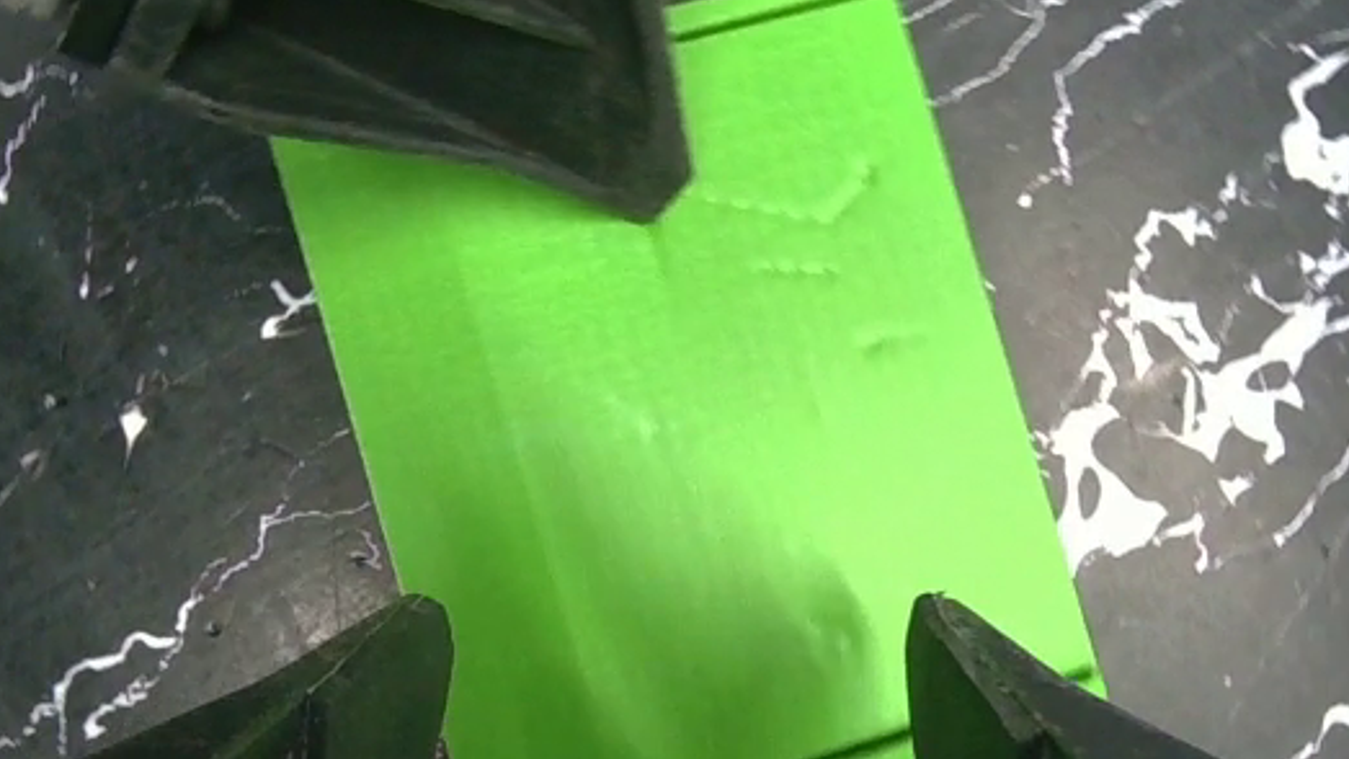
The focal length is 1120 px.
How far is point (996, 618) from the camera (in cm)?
18.0
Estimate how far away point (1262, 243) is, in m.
0.214
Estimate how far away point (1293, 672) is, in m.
0.211
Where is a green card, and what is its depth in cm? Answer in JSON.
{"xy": [692, 429], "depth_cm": 17.7}
